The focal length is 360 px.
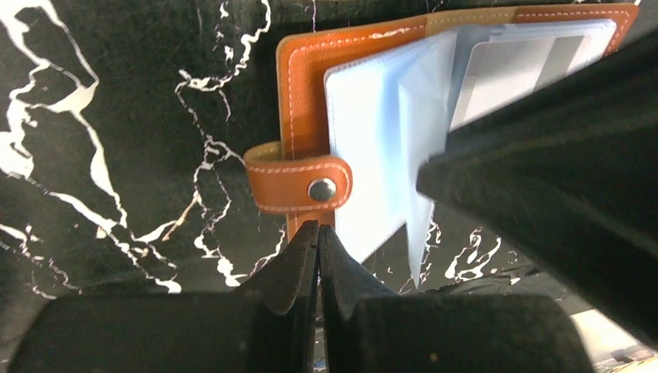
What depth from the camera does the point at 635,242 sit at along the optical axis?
0.262 ft

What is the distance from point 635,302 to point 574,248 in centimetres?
1.7

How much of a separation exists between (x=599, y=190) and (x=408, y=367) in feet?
0.245

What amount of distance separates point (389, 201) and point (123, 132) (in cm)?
11.1

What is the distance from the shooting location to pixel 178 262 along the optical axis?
19.3 cm

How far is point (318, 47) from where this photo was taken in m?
0.114

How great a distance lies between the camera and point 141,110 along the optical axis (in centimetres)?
13.1

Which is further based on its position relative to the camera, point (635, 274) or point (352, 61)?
point (352, 61)

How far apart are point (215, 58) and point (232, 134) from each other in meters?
0.033

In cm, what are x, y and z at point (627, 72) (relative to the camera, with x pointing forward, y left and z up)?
(9.4, -7.8, 3.0)

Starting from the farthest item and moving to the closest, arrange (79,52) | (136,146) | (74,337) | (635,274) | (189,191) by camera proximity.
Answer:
(189,191), (136,146), (79,52), (635,274), (74,337)

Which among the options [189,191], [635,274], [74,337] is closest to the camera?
[74,337]

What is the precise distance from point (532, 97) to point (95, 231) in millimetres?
185

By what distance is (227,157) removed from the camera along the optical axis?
156 millimetres

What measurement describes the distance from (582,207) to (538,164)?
1.4 cm

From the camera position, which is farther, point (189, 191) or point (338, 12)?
point (189, 191)

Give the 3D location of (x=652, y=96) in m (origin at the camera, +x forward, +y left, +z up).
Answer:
(0.067, -0.060, 0.017)

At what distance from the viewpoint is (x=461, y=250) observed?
266mm

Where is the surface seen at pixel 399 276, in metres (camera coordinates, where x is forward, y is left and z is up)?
(0.267, -0.052, -0.067)

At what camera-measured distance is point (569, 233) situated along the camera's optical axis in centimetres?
9.0

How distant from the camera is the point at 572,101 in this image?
0.338 ft

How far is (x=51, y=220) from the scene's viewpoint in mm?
152

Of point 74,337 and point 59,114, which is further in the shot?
point 59,114
